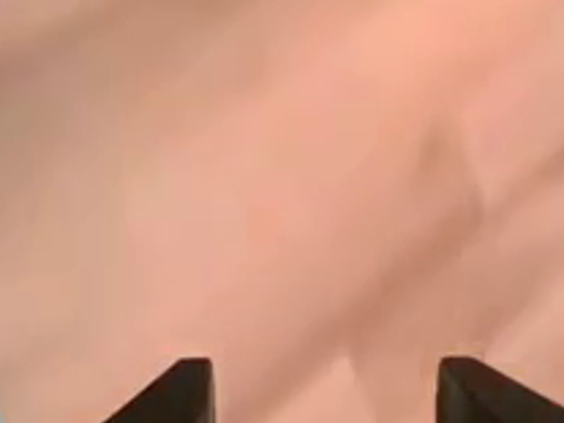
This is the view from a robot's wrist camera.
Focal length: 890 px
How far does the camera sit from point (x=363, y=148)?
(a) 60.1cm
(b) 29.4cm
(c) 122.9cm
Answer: b
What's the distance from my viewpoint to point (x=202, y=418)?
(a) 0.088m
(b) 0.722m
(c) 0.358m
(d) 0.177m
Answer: a
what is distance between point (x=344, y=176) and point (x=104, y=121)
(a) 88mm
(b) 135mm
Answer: a
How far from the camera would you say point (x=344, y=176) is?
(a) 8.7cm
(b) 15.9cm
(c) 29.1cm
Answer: c
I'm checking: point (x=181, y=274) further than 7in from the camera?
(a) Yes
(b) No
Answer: a
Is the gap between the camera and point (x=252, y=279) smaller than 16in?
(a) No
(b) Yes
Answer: b
